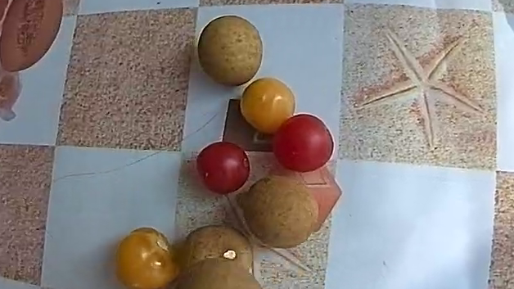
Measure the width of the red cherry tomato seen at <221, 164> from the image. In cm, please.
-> 1.9 cm
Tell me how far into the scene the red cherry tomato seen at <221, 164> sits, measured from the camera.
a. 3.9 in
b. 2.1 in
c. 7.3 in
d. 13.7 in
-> c
